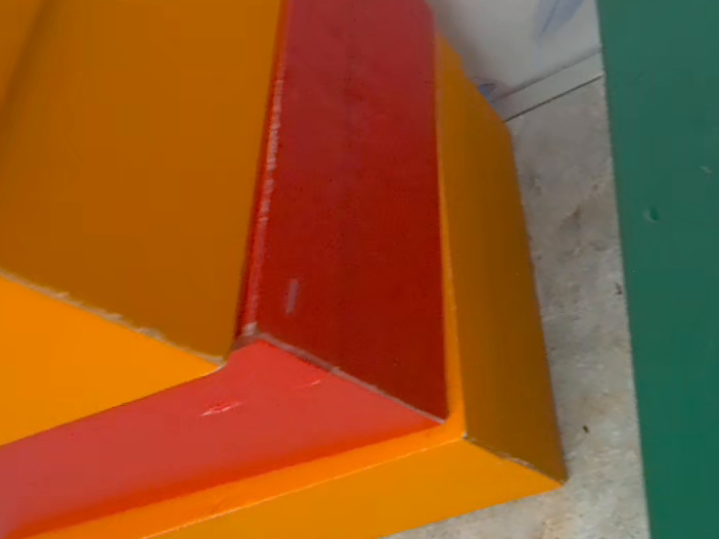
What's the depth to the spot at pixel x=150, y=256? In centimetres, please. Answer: approx. 21.5 centimeters
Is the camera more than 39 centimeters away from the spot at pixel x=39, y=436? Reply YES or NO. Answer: NO
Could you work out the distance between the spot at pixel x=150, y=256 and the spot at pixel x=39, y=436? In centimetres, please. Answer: approx. 12.6 centimeters
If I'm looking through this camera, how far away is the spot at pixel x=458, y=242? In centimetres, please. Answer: approx. 35.6 centimeters
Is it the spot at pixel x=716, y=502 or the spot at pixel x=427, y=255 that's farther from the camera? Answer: the spot at pixel x=427, y=255
